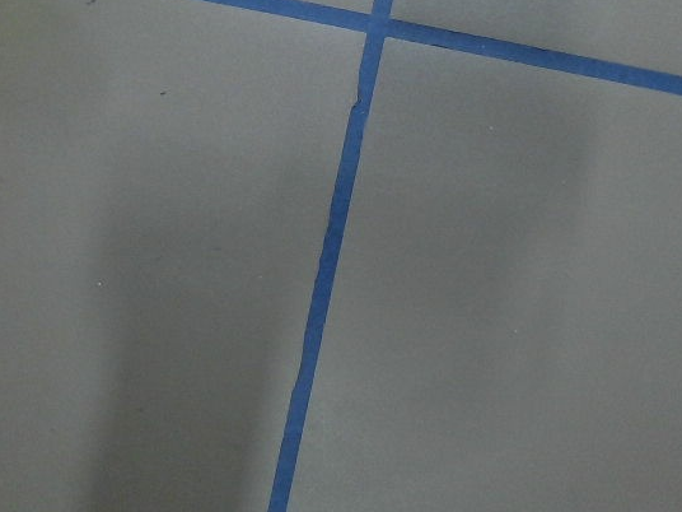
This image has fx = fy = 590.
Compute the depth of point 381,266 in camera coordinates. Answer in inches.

13 in

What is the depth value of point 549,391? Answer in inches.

13 in

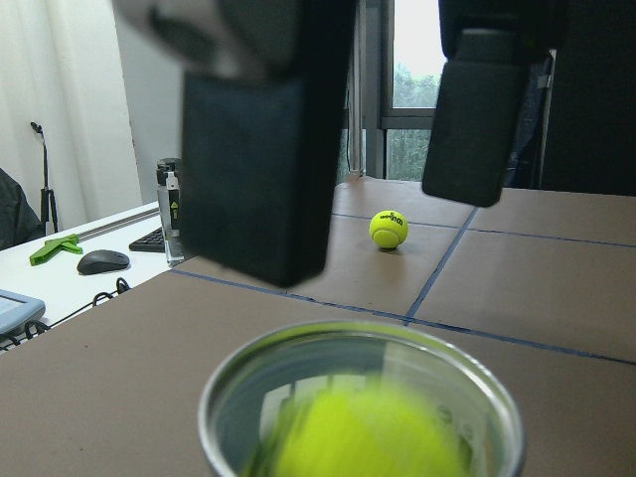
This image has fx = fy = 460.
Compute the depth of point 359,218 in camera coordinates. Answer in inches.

40 in

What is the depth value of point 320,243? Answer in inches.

4 in

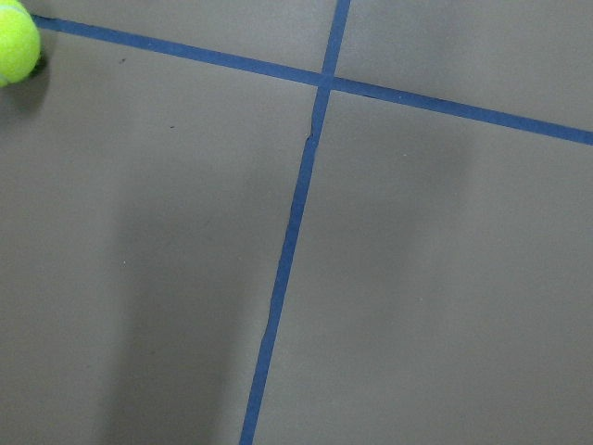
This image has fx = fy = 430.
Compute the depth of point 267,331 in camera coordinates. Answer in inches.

13 in

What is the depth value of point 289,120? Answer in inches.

13 in

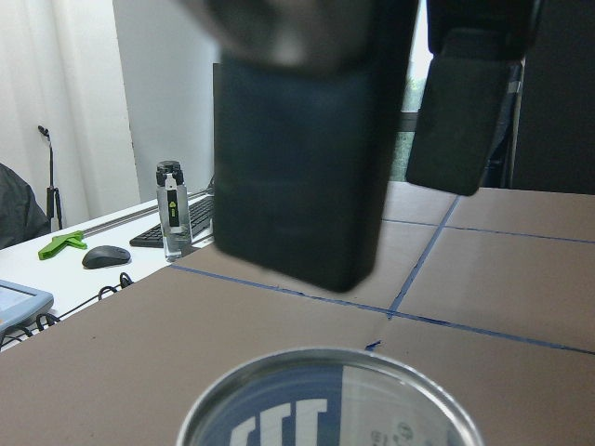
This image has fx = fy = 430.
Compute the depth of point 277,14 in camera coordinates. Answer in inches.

3 in

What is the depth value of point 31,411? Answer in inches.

17 in

